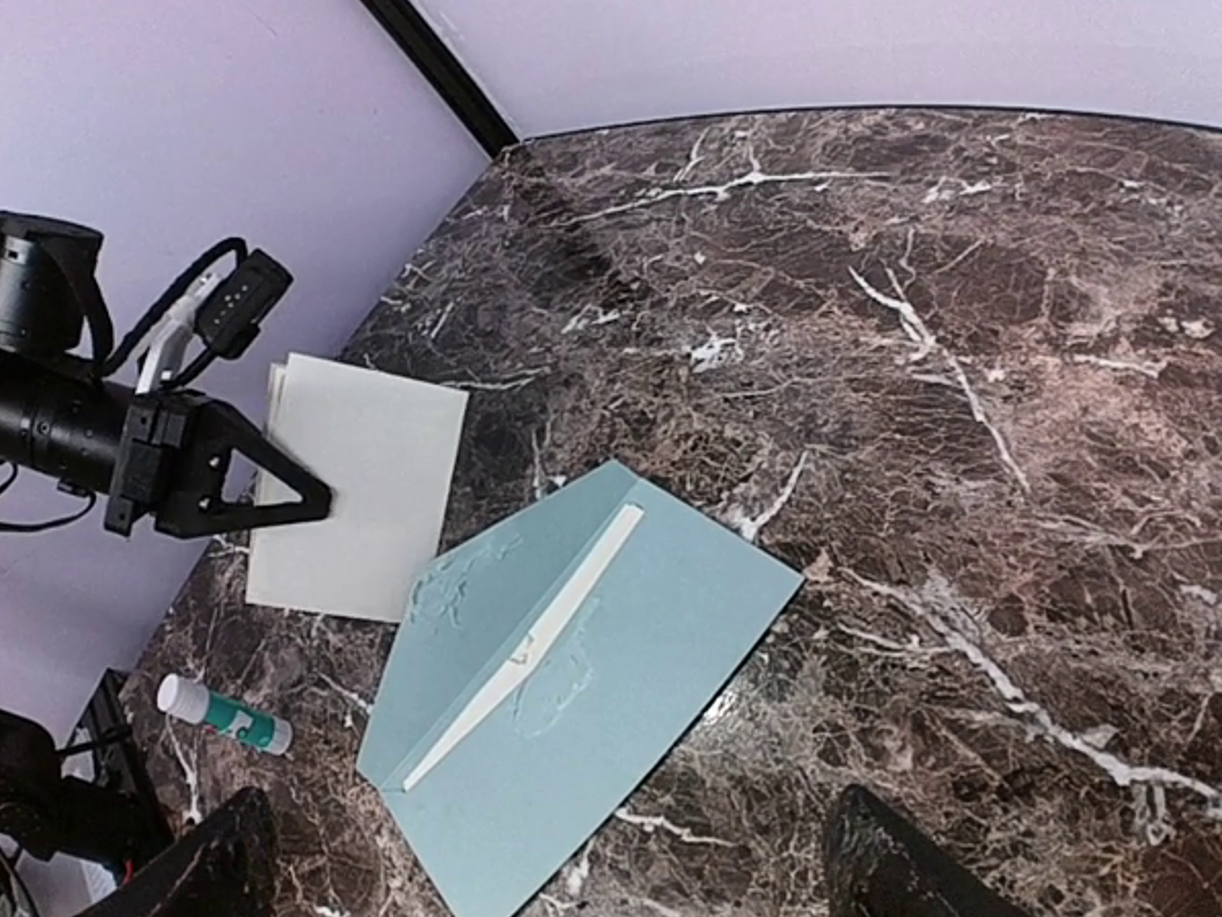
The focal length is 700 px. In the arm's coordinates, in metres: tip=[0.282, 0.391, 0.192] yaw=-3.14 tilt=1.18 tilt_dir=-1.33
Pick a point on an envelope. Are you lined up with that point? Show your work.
Envelope: at (563, 643)
Where the gripper would land if lowered straight down: (803, 884)
Offset right in the picture ≈ -0.099 m
Offset up in the picture ≈ 0.127 m
Picture right, in the arm's axes = (cos(yaw), sin(yaw)) = (cos(-3.14), sin(-3.14)) = (-1.000, -0.002)
Picture up, in the arm's axes = (-sin(yaw), cos(yaw)) = (0.002, -1.000)
Move = offset right · picture right + offset up · picture up = -0.099 · (-1.000, -0.002) + 0.127 · (0.002, -1.000) = (0.099, -0.127) m
New position = tip + move = (0.282, 0.391) + (0.099, -0.127) = (0.381, 0.264) m
Length of the move = √(0.099² + (-0.127)²) = 0.161 m
Lined up (within 0.02 m)? 0.161 ≥ 0.02, so no
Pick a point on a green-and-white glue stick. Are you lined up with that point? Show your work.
Green-and-white glue stick: at (183, 699)
Where the gripper would land if lowered straight down: (803, 884)
Offset right in the picture ≈ -0.302 m
Offset up in the picture ≈ 0.099 m
Picture right, in the arm's axes = (cos(yaw), sin(yaw)) = (cos(-3.14), sin(-3.14)) = (-1.000, -0.002)
Picture up, in the arm's axes = (-sin(yaw), cos(yaw)) = (0.002, -1.000)
Move = offset right · picture right + offset up · picture up = -0.302 · (-1.000, -0.002) + 0.099 · (0.002, -1.000) = (0.302, -0.098) m
New position = tip + move = (0.282, 0.391) + (0.302, -0.098) = (0.584, 0.293) m
Length of the move = √(0.302² + (-0.098)²) = 0.318 m
Lined up (within 0.02 m)? 0.318 ≥ 0.02, so no
